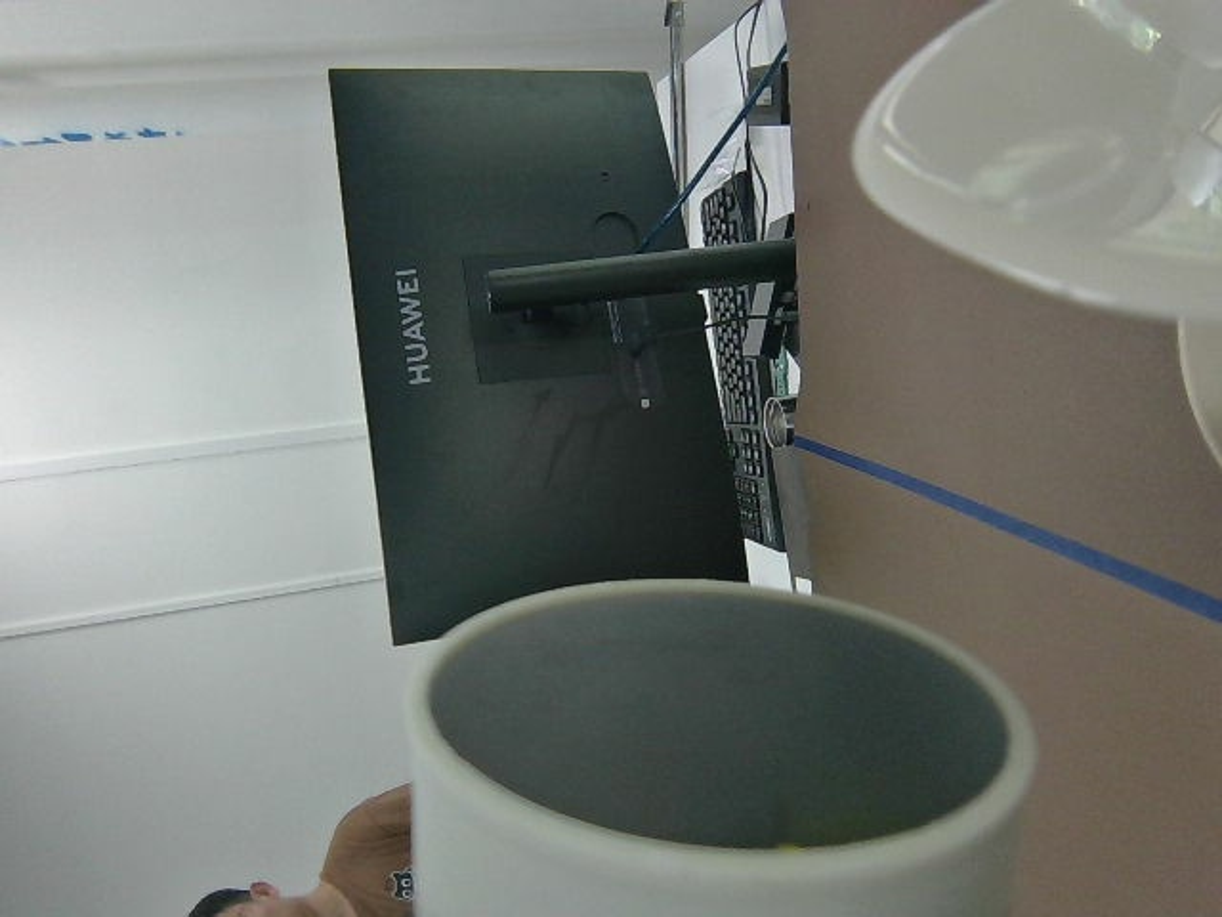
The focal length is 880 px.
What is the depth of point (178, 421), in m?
2.34
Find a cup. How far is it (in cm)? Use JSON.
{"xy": [642, 746], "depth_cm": 16.5}
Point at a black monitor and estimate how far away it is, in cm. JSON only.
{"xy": [548, 440], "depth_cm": 77.0}
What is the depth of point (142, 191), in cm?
223.6
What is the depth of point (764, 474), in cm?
104.2
